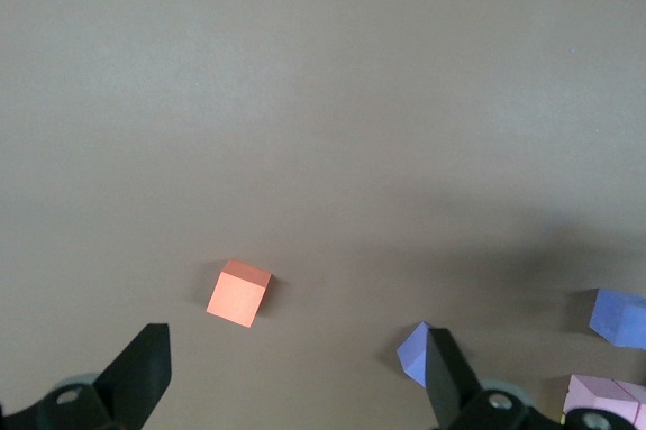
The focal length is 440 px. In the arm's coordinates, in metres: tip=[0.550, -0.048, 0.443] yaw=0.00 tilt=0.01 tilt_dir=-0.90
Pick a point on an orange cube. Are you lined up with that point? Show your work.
Orange cube: at (240, 286)
Spot straight below the gripper: (317, 200)
Gap right in the picture: about -0.101 m
Gap up in the picture: about -0.105 m
Picture right, in the arm's axes = (cos(yaw), sin(yaw)) = (cos(0.00), sin(0.00)) = (1.000, 0.000)
Picture up, in the arm's axes = (-sin(yaw), cos(yaw)) = (0.000, 1.000)
Move = gap right * picture right + gap up * picture up = -0.101 * (1.000, 0.000) + (-0.105) * (0.000, 1.000) = (-0.101, -0.105) m
Target = tip + move = (0.550, -0.048) + (-0.101, -0.105) = (0.449, -0.153) m
Length of the move = sqrt((-0.101)^2 + (-0.105)^2) = 0.146 m
Lined up (within 0.02 m)? 0.146 >= 0.02, so no
